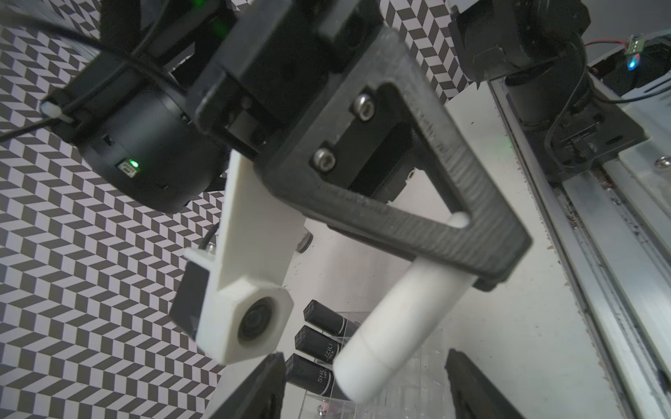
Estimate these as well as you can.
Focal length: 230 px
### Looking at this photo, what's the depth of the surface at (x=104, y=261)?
Depth: 50.3 cm.

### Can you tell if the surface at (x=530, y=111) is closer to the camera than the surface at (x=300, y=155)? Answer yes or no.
No.

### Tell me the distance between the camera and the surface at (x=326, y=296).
It's roughly 39.6 cm from the lens.

